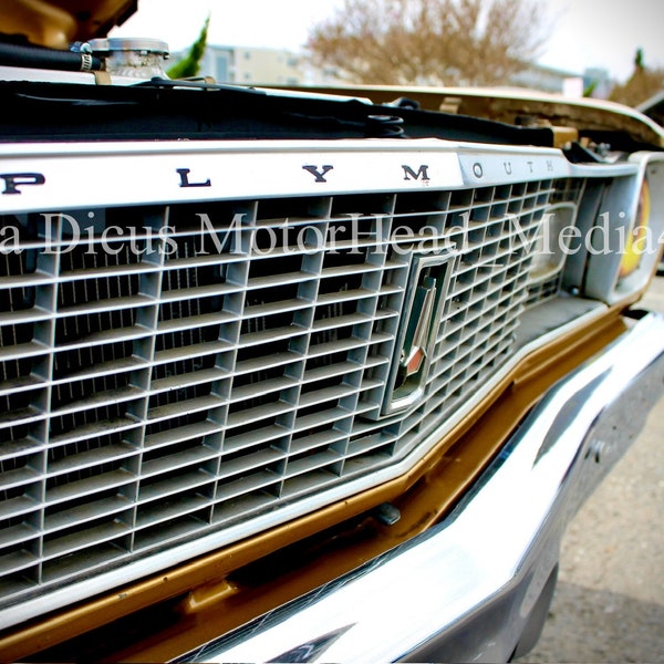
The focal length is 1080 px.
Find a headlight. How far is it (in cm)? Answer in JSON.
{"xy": [637, 234], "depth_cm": 180.3}
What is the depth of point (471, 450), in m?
1.493
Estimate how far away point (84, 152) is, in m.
1.206
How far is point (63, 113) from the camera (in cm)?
127.4
